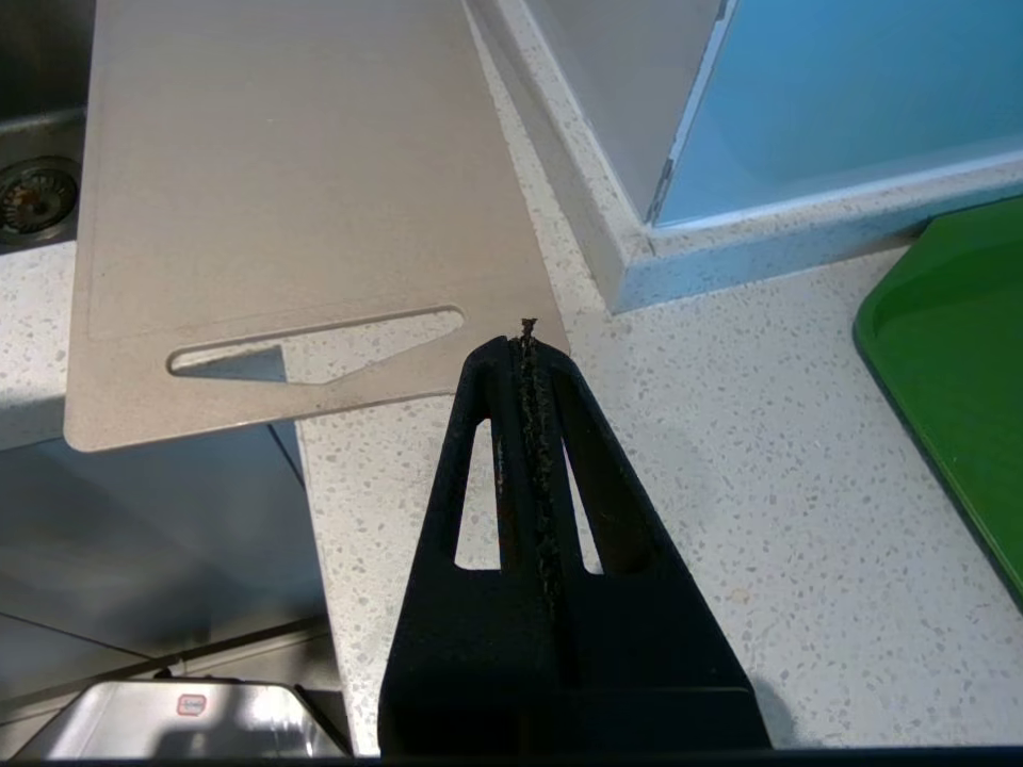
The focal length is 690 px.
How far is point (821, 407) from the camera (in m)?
0.341
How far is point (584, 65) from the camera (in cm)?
33.2
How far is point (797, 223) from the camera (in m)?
0.339
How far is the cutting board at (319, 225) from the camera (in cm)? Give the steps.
Real size ≈ 25.5 cm
Edges: (79, 225), (531, 225)
Size in pixels = 531 - 79 = 452 px
Depth = focal length · real size / size in pixels = 690 · 25.5 / 452 = 38.9 cm
